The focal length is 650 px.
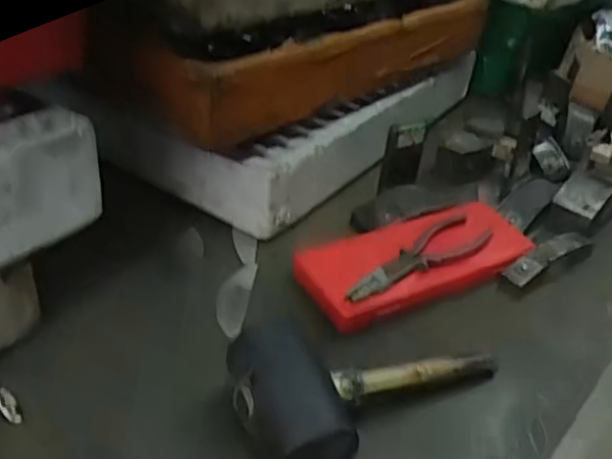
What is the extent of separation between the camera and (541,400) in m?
0.560

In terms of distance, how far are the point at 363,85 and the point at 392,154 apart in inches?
4.79

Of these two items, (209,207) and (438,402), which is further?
(209,207)

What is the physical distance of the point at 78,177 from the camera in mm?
490

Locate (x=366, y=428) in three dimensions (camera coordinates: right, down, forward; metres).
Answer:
(0.046, 0.152, 0.494)

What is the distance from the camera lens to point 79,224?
518 mm

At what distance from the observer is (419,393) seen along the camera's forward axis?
0.535 m

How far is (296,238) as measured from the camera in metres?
0.699

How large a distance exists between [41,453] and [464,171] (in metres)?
0.587

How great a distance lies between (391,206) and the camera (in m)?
0.764

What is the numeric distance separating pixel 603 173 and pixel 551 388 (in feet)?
1.144

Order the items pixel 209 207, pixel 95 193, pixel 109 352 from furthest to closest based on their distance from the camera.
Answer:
pixel 209 207 > pixel 109 352 > pixel 95 193

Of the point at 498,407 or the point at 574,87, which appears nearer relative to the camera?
the point at 498,407

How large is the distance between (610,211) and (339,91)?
1.203 feet

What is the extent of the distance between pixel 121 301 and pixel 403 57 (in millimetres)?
467

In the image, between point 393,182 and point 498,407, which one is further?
point 393,182

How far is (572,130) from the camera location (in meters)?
1.042

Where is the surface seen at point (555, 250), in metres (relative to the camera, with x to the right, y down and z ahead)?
(0.271, 0.023, 0.706)

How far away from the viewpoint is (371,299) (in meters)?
0.606

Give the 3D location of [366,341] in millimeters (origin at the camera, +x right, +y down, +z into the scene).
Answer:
(55, 101, 584)

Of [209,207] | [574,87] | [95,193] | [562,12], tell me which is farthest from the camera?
[562,12]

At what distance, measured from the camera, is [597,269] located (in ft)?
2.394
